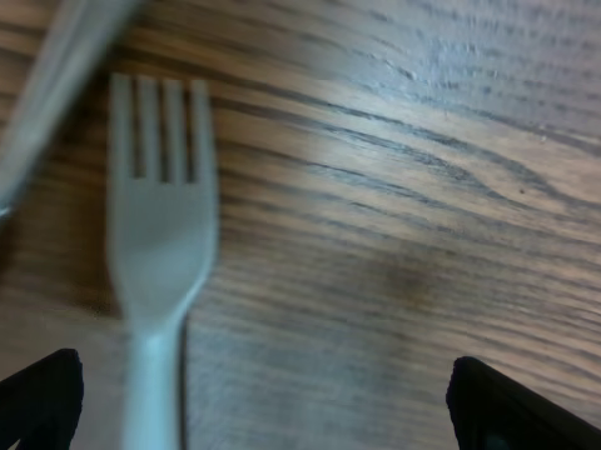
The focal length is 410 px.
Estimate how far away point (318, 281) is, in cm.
10.7
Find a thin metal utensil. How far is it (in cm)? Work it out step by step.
Position in the image: (162, 208)
Opposite edges: (107, 261), (212, 264)
Size in pixels = √((212 - 107)² + (264 - 261)²) = 105 px
Actual size ≈ 2.7 cm
Depth = focal length × actual size / size in pixels = 410 × 2.7 / 105 = 10.5 cm
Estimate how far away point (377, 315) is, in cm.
11.0
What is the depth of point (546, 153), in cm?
9.9
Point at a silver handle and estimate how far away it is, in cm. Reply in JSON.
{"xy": [89, 20], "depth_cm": 9.0}
